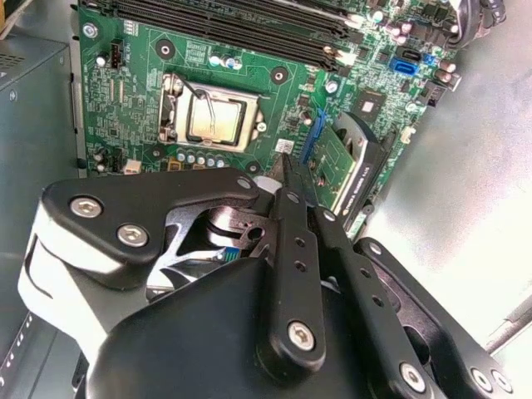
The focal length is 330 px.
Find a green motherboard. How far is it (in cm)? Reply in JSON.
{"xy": [130, 56], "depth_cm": 20.5}
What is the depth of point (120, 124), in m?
0.23
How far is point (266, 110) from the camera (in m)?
0.24
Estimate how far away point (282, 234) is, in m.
0.10
